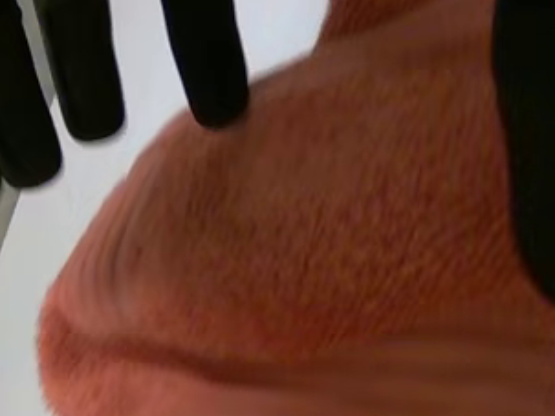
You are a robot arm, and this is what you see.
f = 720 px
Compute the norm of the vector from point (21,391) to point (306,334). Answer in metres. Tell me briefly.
About 0.250 m.
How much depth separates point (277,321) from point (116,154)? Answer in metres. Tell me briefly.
Just about 0.228 m.
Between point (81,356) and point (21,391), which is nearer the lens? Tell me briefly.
Point (81,356), I think.
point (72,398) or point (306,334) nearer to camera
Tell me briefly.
Point (306,334).
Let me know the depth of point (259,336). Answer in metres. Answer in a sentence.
I'd estimate 0.163 m.
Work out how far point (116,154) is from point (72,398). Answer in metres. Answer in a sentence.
That's roughly 0.220 m.
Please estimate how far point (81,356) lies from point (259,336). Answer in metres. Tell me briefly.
Straight line: 0.054 m.
